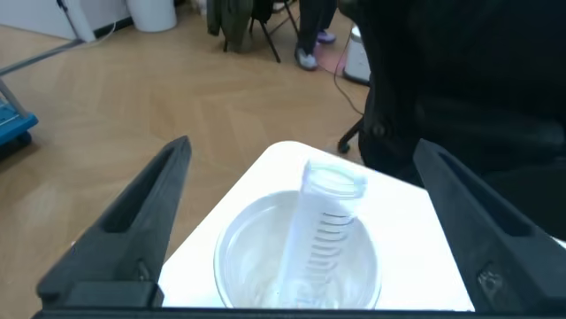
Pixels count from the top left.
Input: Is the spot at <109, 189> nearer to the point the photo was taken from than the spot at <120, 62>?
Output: Yes.
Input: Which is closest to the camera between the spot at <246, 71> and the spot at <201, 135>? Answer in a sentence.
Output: The spot at <201, 135> is nearer the lens.
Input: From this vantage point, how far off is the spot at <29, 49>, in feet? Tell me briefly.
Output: Close to 6.8 ft.
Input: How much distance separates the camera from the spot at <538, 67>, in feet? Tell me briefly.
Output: Around 1.3 ft.
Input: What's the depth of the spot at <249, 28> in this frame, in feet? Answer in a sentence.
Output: Its depth is about 7.7 ft.
